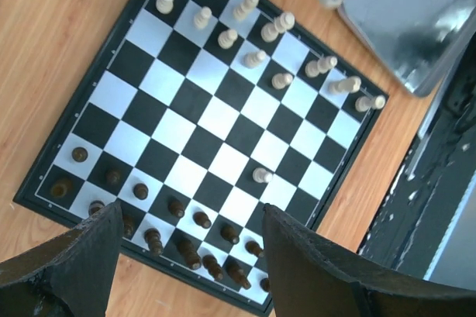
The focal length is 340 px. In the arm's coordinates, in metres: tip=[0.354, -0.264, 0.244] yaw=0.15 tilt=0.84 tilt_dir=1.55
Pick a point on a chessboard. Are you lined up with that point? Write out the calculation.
Chessboard: at (181, 118)
Going straight down, the gripper lands at: (154, 174)
Gap right in the picture ≈ 0.028 m
Gap up in the picture ≈ 0.060 m
Picture right, in the arm's axes = (cos(yaw), sin(yaw)) = (cos(0.15), sin(0.15)) = (0.989, 0.149)
Picture up, in the arm's axes = (-sin(yaw), cos(yaw)) = (-0.149, 0.989)
Move = gap right × picture right + gap up × picture up = 0.028 × (0.989, 0.149) + 0.060 × (-0.149, 0.989) = (0.019, 0.064) m
New position = tip + move = (0.354, -0.264) + (0.019, 0.064) = (0.373, -0.200) m
Distance to move = √(0.019² + 0.064²) = 0.067 m
Lined up (within 0.02 m)? 0.067 ≥ 0.02, so no
